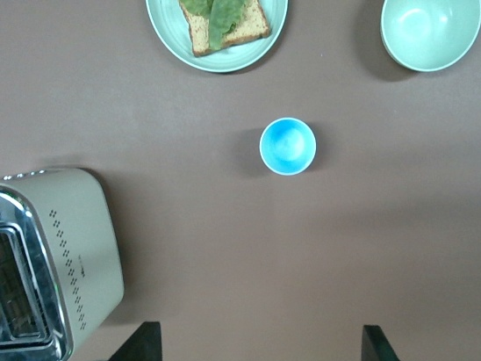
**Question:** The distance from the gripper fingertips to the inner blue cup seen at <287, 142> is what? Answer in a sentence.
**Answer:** The inner blue cup seen at <287, 142> is located 15.9 in from the end effector's fingertips.

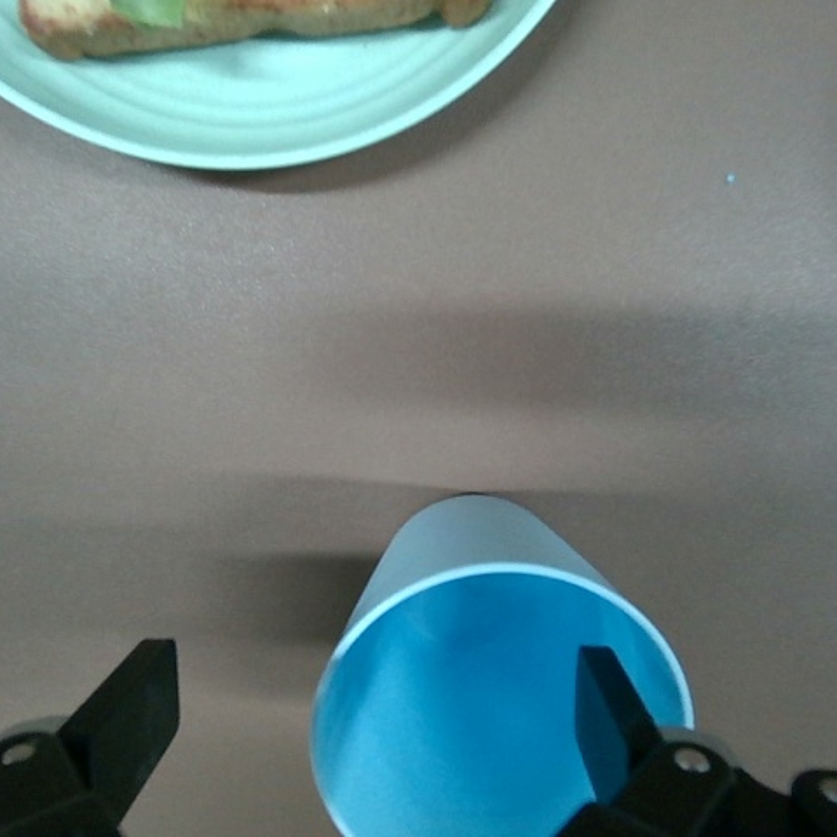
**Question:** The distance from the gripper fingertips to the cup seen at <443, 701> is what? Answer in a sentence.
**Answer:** The cup seen at <443, 701> is located 1.7 in from the end effector's fingertips.

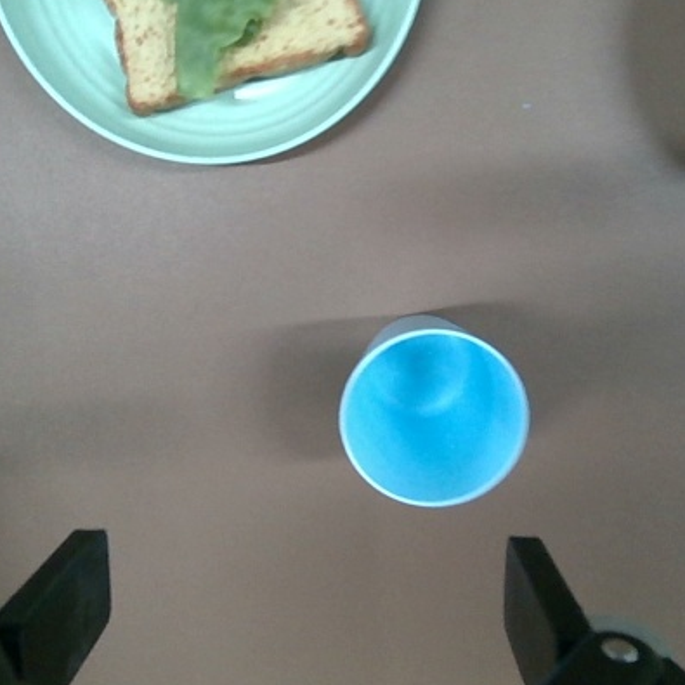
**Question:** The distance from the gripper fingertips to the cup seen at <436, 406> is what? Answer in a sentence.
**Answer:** The cup seen at <436, 406> is located 8.0 in from the end effector's fingertips.

